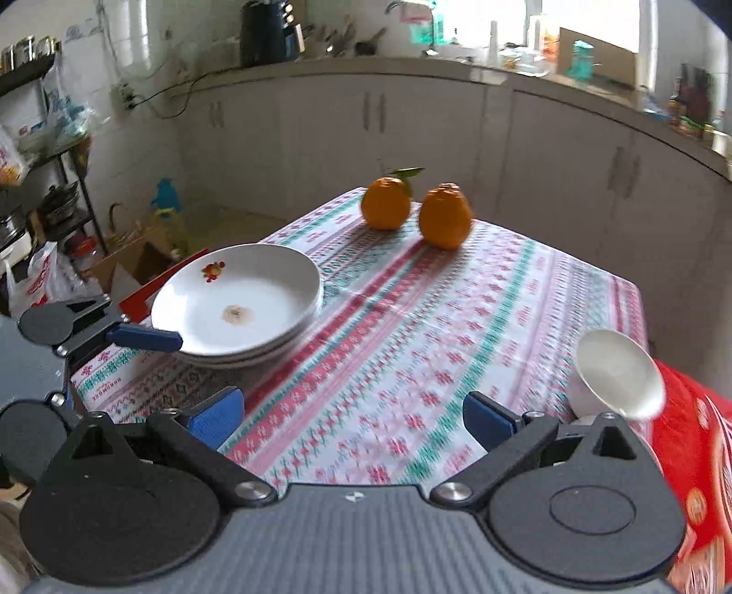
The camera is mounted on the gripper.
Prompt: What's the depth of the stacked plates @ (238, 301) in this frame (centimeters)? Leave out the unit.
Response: 38.0

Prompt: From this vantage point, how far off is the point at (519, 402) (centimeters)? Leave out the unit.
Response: 28.1

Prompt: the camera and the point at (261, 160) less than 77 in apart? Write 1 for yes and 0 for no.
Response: 1

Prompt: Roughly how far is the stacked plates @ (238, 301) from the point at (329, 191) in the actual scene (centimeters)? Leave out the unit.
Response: 105.5

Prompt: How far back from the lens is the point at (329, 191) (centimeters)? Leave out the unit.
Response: 131.8

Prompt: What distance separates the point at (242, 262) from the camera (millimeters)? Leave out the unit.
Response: 399

